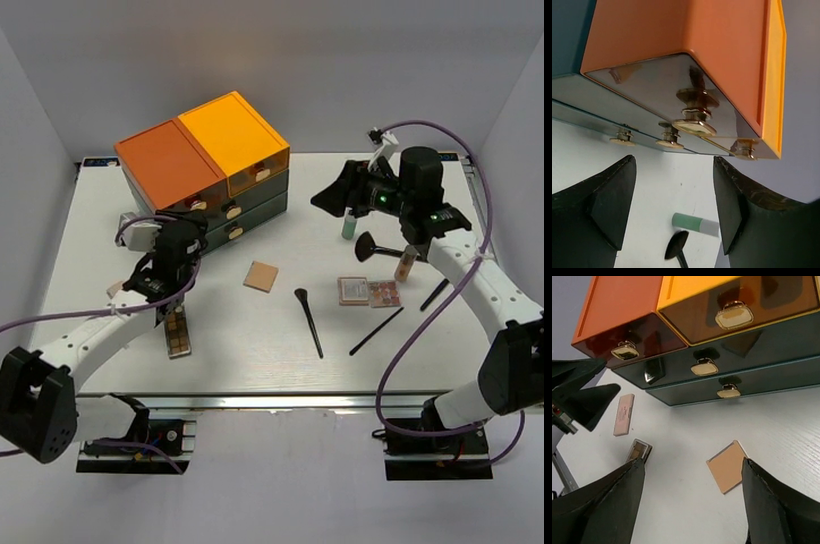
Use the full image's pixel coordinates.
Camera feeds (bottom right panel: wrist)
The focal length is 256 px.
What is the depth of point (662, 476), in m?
0.52
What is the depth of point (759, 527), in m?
0.11
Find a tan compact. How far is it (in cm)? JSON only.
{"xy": [728, 466], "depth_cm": 43.4}
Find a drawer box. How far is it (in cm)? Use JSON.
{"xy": [755, 347], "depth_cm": 32.8}
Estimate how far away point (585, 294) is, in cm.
65.3
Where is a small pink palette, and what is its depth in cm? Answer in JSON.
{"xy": [623, 414], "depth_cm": 63.4}
